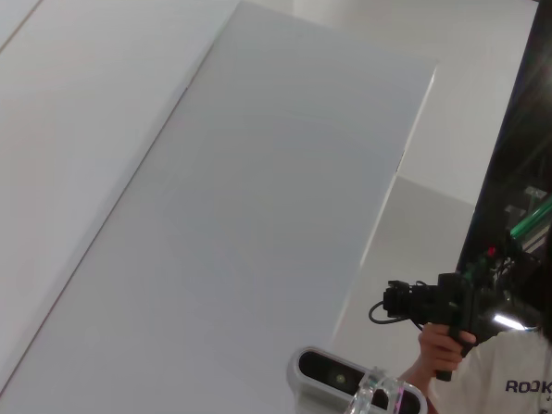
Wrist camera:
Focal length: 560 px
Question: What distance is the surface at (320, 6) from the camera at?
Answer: approximately 1711 millimeters

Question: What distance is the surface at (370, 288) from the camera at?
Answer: approximately 1740 millimeters

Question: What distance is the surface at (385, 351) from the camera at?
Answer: approximately 1655 millimeters

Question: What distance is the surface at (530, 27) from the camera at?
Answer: approximately 2174 millimeters

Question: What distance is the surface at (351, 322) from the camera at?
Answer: approximately 1699 millimeters

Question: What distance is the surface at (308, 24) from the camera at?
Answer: approximately 992 millimeters

